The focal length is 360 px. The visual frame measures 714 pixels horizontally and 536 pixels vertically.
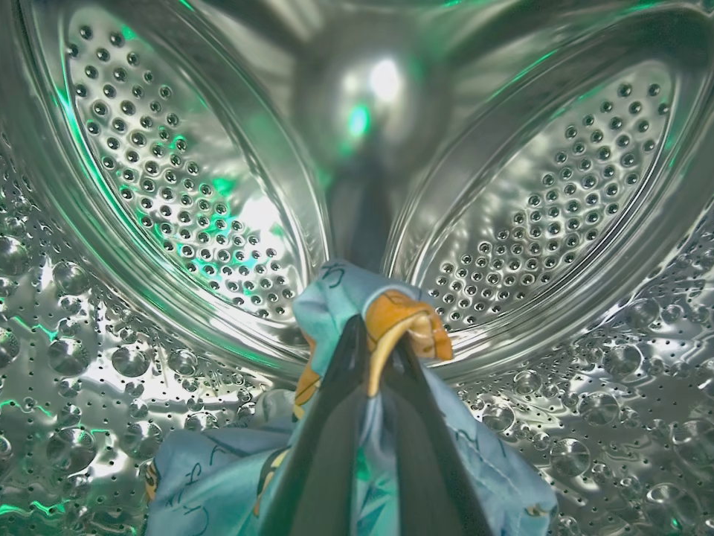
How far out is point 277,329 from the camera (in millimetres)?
319

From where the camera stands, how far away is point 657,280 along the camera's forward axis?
243 millimetres

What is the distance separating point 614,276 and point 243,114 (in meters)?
0.295

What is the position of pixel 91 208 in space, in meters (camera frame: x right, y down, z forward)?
(-0.194, -0.043, 0.268)

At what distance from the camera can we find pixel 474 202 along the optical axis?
280 mm

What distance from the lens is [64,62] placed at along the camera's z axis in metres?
0.241

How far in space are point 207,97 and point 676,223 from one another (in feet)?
1.099

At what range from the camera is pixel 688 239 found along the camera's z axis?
23.3cm

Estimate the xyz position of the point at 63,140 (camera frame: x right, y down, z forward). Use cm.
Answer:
(-20.7, -9.0, 25.8)

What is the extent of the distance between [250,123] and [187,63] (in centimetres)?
5.3

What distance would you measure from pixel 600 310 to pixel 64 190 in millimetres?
408

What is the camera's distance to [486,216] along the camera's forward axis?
0.284 meters

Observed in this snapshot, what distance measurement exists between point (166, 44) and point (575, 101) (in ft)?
0.898

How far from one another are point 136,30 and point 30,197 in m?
0.132

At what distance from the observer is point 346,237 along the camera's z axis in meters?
0.289

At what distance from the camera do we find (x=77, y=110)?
256 mm

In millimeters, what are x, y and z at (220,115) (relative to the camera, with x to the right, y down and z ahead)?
(-96, -107, 261)

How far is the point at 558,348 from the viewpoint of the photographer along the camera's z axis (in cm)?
27.8
